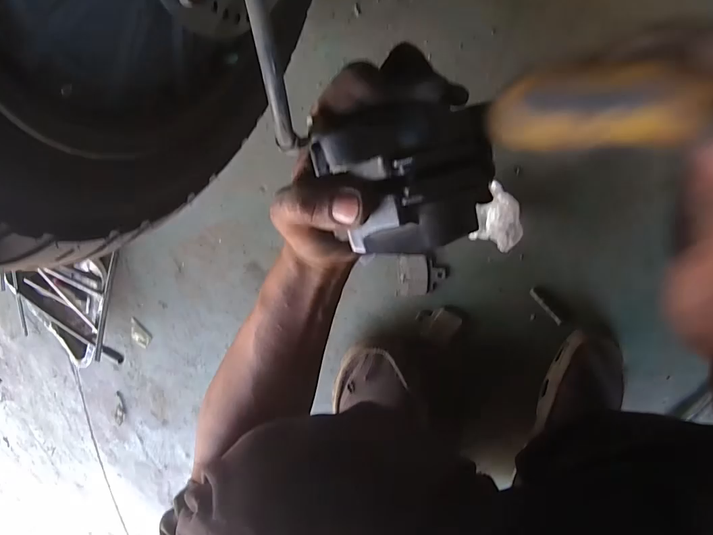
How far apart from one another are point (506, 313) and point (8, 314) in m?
0.89

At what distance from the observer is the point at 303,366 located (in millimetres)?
304

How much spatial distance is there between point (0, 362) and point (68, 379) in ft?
0.92

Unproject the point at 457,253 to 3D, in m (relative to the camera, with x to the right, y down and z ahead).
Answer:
(0.108, -0.016, 0.440)

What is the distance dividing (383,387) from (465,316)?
121mm

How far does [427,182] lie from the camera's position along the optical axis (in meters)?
0.18

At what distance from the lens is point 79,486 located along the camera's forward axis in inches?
28.84

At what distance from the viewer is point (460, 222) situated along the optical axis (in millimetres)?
193

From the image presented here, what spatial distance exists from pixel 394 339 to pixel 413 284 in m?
0.07

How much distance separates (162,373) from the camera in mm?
573

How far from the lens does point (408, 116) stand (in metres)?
0.17

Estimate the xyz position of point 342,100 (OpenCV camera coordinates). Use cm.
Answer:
(-0.7, -8.2, 19.3)

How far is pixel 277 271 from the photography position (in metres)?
0.27

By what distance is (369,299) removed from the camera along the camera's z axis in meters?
0.48

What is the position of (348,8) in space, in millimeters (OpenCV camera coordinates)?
(-9, -278, 386)

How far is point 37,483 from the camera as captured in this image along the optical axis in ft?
2.65
